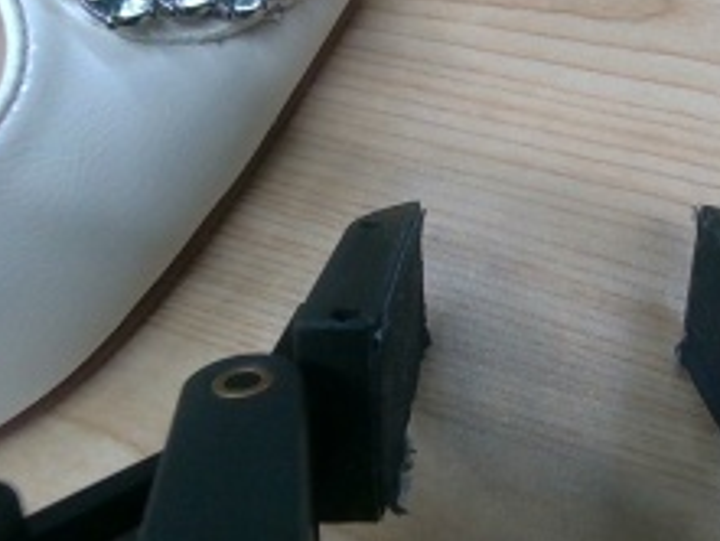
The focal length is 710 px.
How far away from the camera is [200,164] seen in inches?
4.23

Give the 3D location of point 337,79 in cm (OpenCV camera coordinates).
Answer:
(-0.4, -3.7, 13.9)

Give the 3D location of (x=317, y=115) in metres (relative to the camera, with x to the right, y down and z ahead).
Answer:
(-0.007, -0.029, 0.136)

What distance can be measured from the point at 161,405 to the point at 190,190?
3.3 cm

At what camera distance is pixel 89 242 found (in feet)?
0.33

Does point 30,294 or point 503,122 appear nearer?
point 30,294

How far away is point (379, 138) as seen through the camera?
131 mm

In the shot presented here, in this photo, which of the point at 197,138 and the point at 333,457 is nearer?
the point at 333,457

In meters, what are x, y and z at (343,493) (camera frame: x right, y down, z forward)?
(-0.001, 0.022, 0.074)

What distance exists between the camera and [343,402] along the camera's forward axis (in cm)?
7.1

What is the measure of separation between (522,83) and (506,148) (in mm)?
16

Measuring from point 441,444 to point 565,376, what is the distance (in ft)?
0.07

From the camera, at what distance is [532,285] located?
0.11 m

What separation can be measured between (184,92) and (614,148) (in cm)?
7.2

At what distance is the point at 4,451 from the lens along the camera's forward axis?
0.11 m

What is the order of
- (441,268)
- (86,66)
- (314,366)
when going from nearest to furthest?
(314,366) → (86,66) → (441,268)

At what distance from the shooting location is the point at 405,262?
0.08m

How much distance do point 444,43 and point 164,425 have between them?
0.09 m

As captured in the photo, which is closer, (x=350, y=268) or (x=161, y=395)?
(x=350, y=268)

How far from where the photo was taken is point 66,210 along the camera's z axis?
96 mm

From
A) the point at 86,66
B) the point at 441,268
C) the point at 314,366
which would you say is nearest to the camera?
the point at 314,366

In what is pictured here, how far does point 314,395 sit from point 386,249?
0.065ft

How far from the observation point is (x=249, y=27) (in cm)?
10.8
